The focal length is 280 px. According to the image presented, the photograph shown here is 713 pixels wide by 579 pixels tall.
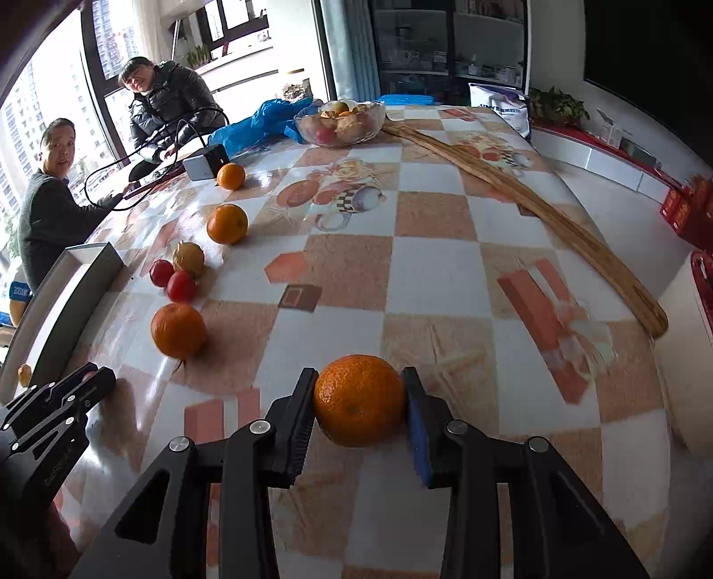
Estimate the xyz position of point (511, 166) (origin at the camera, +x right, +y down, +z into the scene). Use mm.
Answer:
(169, -152, 243)

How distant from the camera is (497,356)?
0.128m

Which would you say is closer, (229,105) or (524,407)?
(524,407)

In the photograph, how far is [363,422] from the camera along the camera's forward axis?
0.089m

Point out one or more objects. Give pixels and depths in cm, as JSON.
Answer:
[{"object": "long wooden strip", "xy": [534, 209], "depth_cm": 18.5}, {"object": "blue plastic bag", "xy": [258, 122], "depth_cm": 32.6}, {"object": "orange", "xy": [360, 398], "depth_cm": 9.1}]

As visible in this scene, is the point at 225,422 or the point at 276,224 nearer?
the point at 225,422

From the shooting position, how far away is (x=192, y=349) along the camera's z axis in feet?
0.449

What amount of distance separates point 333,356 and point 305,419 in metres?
0.054

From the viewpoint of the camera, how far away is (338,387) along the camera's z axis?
0.306ft

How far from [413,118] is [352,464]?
474 millimetres

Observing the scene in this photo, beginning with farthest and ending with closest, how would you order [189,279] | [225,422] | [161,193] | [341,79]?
[341,79] → [161,193] → [189,279] → [225,422]

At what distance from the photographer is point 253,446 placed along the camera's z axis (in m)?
0.065

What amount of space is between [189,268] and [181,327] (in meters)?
0.067

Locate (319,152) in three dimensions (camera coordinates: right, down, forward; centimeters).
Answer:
(-5.0, -19.2, 30.9)

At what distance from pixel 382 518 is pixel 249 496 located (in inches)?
2.80

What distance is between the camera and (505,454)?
63 mm

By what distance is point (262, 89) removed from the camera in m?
1.191

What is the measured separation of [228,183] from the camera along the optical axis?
0.856 feet
